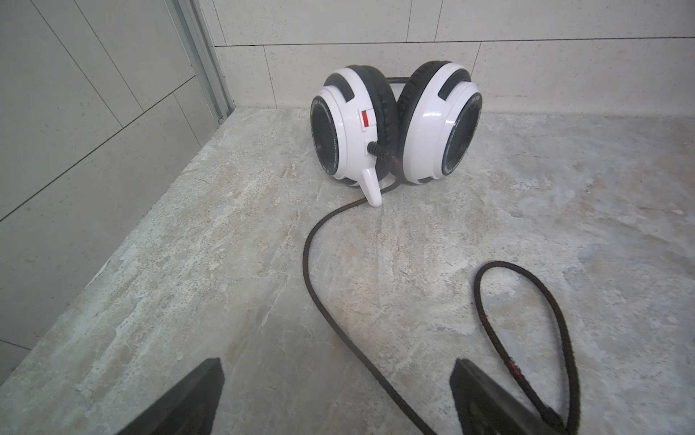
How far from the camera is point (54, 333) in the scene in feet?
0.603

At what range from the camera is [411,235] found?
0.721ft

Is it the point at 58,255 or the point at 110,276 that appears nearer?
the point at 110,276

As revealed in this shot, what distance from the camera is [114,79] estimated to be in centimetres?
27.7

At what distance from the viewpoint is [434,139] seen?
0.196 m

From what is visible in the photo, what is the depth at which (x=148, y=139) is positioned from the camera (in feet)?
1.055

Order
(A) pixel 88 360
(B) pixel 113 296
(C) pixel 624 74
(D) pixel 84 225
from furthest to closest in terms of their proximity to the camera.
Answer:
1. (C) pixel 624 74
2. (D) pixel 84 225
3. (B) pixel 113 296
4. (A) pixel 88 360

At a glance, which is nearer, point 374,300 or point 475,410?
point 475,410

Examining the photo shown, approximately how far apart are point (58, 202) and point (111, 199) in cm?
4.8

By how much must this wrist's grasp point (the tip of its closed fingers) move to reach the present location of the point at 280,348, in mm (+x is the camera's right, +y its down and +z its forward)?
(-37, 24, 73)

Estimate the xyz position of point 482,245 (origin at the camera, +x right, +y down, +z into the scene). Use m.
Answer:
(0.126, 0.012, 0.209)

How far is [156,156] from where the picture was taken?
335 mm

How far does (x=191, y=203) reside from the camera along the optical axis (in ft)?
0.864

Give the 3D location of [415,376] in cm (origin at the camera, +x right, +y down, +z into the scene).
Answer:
(5.0, 8.5, 15.2)

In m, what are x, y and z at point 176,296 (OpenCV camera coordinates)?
(-0.129, 0.049, 0.197)

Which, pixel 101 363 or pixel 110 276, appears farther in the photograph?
pixel 110 276

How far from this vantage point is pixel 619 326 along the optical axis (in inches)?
6.45

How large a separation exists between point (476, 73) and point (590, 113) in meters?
0.177

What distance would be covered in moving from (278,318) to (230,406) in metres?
0.055

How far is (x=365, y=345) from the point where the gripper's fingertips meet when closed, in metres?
0.078

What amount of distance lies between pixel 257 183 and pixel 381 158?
5.82 inches

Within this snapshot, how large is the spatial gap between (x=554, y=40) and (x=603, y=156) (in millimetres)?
156

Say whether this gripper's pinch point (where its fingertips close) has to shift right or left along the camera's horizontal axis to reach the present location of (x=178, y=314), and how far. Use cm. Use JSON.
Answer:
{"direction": "left", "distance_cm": 12.0}

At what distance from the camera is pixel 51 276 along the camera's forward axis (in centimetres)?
23.4

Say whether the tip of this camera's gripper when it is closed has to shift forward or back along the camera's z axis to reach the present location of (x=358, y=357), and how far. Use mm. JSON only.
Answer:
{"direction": "forward", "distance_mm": 67}

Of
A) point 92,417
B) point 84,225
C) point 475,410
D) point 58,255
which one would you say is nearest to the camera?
point 475,410

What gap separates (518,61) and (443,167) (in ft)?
0.832
